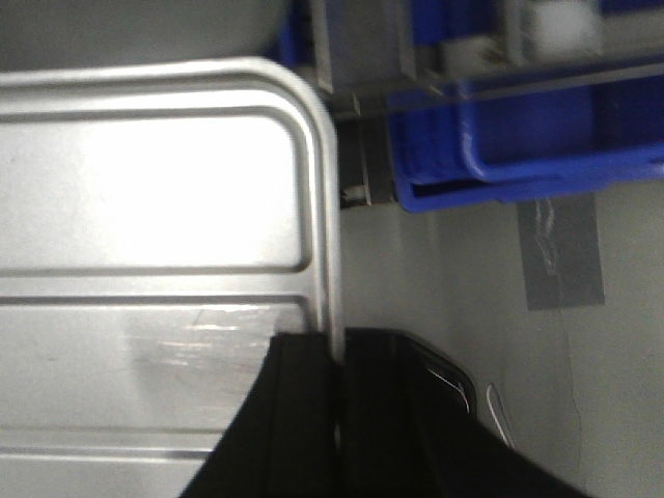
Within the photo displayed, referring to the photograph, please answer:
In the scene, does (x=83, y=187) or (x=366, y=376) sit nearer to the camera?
(x=366, y=376)

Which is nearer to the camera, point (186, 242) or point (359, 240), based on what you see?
point (186, 242)

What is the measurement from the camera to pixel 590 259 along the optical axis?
949mm

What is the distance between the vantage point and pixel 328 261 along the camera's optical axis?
0.414 feet

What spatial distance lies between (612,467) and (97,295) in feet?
3.494

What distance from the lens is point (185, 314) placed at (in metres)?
0.129

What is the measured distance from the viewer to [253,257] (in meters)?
0.127

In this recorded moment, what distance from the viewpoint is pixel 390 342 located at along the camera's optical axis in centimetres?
10.6

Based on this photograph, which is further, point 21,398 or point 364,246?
point 364,246

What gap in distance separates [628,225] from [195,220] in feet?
3.280

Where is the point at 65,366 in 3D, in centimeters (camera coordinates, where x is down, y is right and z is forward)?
(3.5, -6.9, 13.6)

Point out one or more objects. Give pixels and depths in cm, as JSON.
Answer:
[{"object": "floor", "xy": [435, 270], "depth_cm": 94.6}, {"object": "tray", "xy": [157, 208], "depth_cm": 12.7}]

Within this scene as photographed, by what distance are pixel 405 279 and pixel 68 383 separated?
831 mm

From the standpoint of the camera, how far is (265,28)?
0.371 feet

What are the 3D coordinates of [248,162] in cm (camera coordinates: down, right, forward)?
(-1.7, -2.0, 12.5)

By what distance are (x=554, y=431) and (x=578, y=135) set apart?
535 millimetres

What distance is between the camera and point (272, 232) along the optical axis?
0.417 ft

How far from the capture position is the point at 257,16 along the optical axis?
111 millimetres
